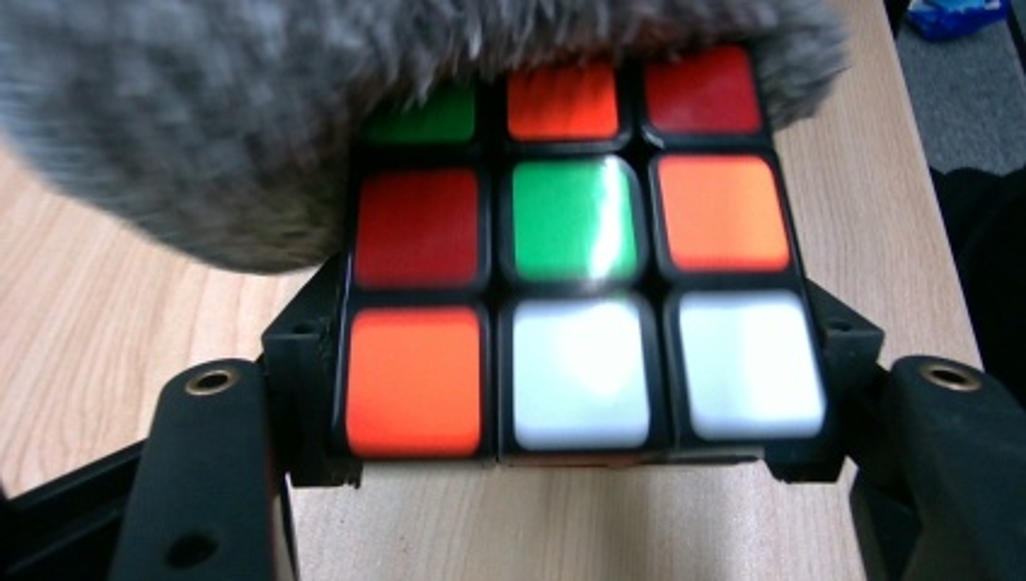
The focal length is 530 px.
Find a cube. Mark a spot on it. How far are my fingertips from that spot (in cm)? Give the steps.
Where the fingertips would meet: at (560, 320), depth ≈ 11.2 cm
Cube: at (569, 255), depth ≈ 7.2 cm
Forward = object depth - fingertip depth = 7.2 - 11.2 = -4.0 cm
Right of the fingertips ≈ -0.3 cm
Down from the fingertips ≈ -1.1 cm
Straight-line distance = √(forward² + right² + down²) = √((-4.0)² + (-0.3)² + (-1.1)²) = 4.2 cm
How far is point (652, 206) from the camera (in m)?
0.073
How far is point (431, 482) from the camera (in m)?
0.148
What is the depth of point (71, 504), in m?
0.061
